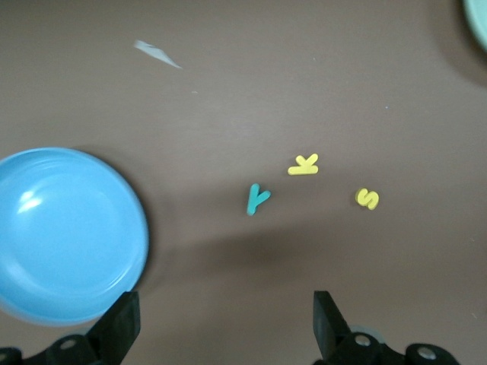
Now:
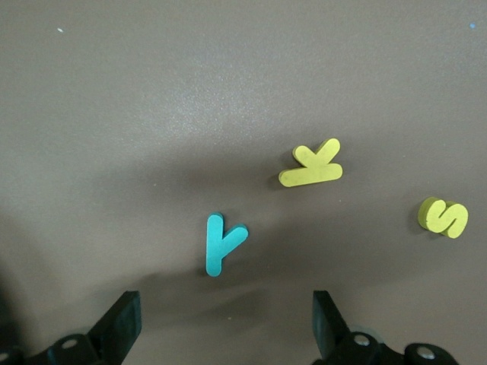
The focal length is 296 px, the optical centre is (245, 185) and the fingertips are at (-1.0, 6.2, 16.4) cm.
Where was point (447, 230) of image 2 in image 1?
[368, 205]
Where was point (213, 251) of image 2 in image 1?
[251, 202]
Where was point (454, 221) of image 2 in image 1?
[371, 200]
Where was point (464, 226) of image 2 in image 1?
[377, 203]
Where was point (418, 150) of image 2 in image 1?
[356, 163]
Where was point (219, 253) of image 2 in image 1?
[254, 203]
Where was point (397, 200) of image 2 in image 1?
[344, 187]
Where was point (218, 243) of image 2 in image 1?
[254, 198]
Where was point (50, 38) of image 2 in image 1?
[189, 95]
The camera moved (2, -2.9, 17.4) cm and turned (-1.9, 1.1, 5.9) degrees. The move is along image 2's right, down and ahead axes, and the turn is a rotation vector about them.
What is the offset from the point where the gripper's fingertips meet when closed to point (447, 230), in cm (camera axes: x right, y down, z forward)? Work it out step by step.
Same point in image 1: (368, 205)
Lens distortion: small
With the camera's turn undone = (368, 205) rotated by (1.9, -1.1, -5.9) degrees = (362, 183)
Parallax in x = 362 − 447 = -85 px
Pixels from centre = 362 − 245 = 117 px
Depth = (focal length × move right − pixels from centre × move ahead) / parallax = (296 × 2 − 117 × 17.4) / (-85) = (592 − 2035.8) / (-85) = -1443.8 / (-85) = 17.0 cm
Right of the camera = (x − centre x) × depth / focal length = (447 − 245) × 17.0 / 296 = 11.6 cm
Down from the camera = (y − centre y) × depth / focal length = (230 − 185) × 17.0 / 296 = 2.6 cm
Offset = (right, down, depth) − fingertips = (11.6, 2.6, 17.0) − (-1.0, 6.2, 16.4) = (12.6, -3.6, 0.6) cm
Between the fingers? no
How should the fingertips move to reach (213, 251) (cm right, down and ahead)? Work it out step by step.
Same point in image 1: (251, 202)
Lens distortion: small
With the camera's turn undone = (251, 202) rotated by (1.9, -1.1, -5.9) degrees = (247, 192)
Parallax in y = 192 − 251 = -59 px
Pixels from centre = 192 − 185 = 7 px
Depth = (focal length × move down − pixels from centre × move ahead) / parallax = (296 × (-2.9) − 7 × 17.4) / (-59) = (-858.4 − 121.8) / (-59) = -980.2 / (-59) = 16.6 cm
Right of the camera = (x − centre x) × depth / focal length = (213 − 245) × 16.6 / 296 = -1.8 cm
Down from the camera = (y − centre y) × depth / focal length = (251 − 185) × 16.6 / 296 = 3.7 cm
Offset = (right, down, depth) − fingertips = (-1.8, 3.7, 16.6) − (-1.0, 6.2, 16.4) = (-0.8, -2.5, 0.2) cm
Between the fingers? no
